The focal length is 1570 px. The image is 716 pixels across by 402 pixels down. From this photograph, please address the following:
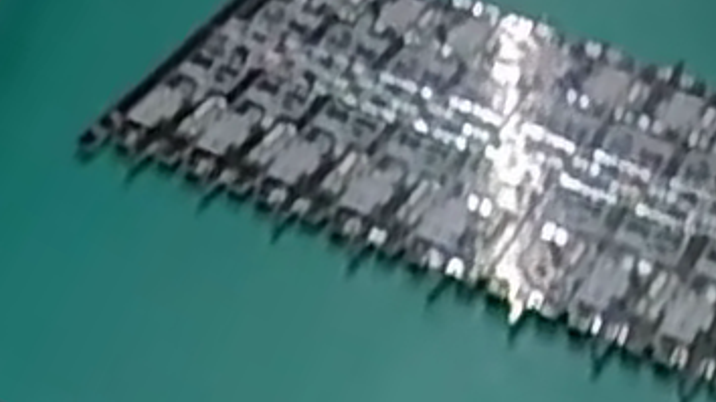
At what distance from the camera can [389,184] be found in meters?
0.29

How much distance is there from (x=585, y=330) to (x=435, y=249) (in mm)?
31

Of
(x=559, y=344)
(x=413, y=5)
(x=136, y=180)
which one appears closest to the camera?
(x=559, y=344)

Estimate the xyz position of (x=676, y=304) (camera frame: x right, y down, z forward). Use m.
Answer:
(0.055, 0.018, 0.267)

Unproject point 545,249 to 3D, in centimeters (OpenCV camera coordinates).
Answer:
(3.3, 0.9, 27.6)

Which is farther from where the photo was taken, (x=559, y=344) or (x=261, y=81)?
(x=261, y=81)

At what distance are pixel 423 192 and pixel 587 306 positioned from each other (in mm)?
38

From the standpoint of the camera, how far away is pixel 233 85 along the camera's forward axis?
0.31 metres

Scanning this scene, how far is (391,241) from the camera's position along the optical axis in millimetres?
280

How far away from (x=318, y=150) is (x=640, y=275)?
0.214 ft

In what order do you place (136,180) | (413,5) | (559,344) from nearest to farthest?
(559,344) < (136,180) < (413,5)

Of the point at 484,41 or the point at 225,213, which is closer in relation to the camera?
the point at 225,213

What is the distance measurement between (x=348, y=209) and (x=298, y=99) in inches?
1.28

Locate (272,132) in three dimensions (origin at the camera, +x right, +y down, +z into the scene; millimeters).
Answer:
(-16, -13, 298)

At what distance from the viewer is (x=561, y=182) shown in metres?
0.29

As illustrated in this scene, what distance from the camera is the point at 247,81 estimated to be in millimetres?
310

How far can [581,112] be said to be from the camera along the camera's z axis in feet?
1.00

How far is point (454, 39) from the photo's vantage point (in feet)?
1.06

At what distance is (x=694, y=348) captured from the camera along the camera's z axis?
260mm

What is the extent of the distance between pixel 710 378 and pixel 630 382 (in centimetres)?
1.4

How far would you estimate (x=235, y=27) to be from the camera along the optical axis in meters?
0.32

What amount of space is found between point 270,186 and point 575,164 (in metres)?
0.06

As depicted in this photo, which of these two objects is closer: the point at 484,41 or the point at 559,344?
the point at 559,344
